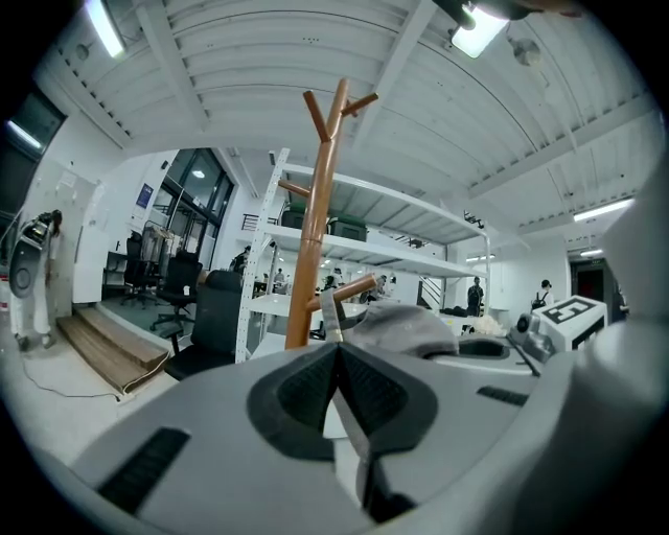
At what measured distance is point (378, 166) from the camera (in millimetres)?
1675

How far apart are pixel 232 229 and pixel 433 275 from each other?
6.21 metres

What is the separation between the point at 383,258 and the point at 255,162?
551.5cm

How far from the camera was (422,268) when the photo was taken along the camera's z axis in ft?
3.93

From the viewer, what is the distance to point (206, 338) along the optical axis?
1.05m

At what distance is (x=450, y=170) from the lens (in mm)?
1624

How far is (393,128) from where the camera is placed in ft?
4.13

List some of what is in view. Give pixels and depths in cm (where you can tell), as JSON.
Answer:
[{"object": "cap", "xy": [332, 318]}, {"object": "peg", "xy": [348, 293], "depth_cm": 18.3}]

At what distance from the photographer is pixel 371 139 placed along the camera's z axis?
1.42 meters

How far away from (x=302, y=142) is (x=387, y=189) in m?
1.27

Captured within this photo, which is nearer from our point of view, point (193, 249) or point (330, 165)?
point (330, 165)

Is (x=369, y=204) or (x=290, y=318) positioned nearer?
(x=290, y=318)

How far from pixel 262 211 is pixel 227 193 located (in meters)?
6.07

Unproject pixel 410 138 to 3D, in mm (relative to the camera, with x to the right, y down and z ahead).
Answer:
(830, -1423, 1339)

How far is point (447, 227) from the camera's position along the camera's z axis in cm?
125.2

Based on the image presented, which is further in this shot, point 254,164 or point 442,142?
point 254,164

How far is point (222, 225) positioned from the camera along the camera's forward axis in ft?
16.24

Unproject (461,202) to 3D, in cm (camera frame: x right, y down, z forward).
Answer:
(180.1, -93.2, 178.2)
